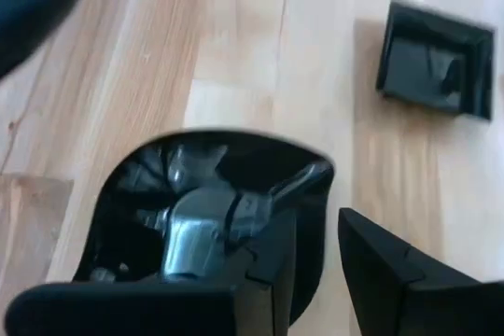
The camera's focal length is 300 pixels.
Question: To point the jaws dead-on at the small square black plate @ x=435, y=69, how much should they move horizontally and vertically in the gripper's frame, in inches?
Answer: Shift 2.8 inches to the right and 2.0 inches up.

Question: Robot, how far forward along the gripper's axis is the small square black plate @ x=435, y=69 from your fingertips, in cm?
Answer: Close to 8.1 centimeters.

